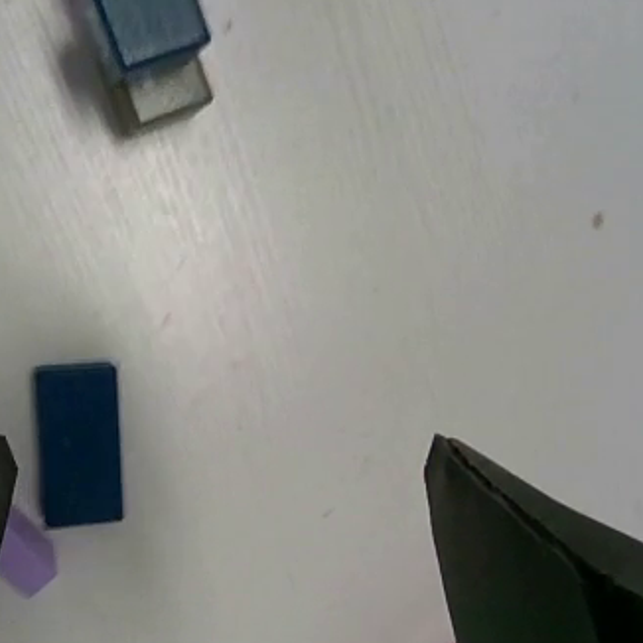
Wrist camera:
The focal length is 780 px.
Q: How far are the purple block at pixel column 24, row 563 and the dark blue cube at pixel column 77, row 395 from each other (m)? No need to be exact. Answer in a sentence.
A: A straight line from the purple block at pixel column 24, row 563 to the dark blue cube at pixel column 77, row 395 would be 0.06 meters long.
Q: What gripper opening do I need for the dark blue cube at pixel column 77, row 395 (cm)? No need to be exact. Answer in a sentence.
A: The dark blue cube at pixel column 77, row 395 measures 3 centimeters across.
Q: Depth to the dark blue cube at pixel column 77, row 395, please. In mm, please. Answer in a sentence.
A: The estimated depth of the dark blue cube at pixel column 77, row 395 from the camera is 281 millimeters.
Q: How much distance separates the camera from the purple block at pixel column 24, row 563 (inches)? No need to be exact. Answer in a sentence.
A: The distance from the camera to the purple block at pixel column 24, row 563 is 11 inches.
